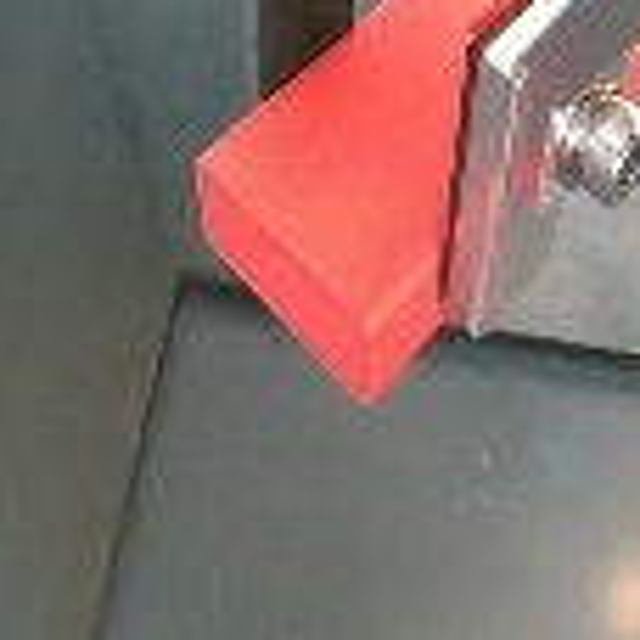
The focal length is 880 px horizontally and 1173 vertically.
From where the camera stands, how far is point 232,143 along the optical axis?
15.1 centimetres

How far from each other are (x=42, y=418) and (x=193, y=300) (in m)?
0.092

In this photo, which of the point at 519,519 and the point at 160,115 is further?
the point at 160,115

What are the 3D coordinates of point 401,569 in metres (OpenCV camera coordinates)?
(0.030, 0.068, 0.318)

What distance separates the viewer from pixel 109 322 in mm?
331

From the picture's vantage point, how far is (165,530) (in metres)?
0.321

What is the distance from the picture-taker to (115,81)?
364mm

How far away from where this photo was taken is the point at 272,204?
0.143 meters

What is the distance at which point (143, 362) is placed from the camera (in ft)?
1.117

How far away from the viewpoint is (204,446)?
1.113 feet

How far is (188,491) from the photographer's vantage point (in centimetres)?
32.9

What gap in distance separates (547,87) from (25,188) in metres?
0.242

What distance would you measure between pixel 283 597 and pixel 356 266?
0.635 ft

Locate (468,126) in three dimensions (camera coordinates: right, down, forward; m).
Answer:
(0.020, -0.020, 0.119)

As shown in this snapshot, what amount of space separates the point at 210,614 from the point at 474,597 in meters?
0.094

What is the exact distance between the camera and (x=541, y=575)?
32.0cm

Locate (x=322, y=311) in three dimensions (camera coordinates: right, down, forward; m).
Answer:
(0.000, -0.001, 0.137)

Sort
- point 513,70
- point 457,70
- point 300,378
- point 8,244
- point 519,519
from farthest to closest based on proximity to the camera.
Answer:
point 300,378, point 519,519, point 8,244, point 457,70, point 513,70

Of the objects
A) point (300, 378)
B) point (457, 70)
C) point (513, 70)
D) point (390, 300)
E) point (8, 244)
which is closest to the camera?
point (513, 70)

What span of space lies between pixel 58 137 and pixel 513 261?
0.796ft

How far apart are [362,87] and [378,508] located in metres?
0.192

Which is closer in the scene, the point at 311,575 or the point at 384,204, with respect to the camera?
the point at 384,204
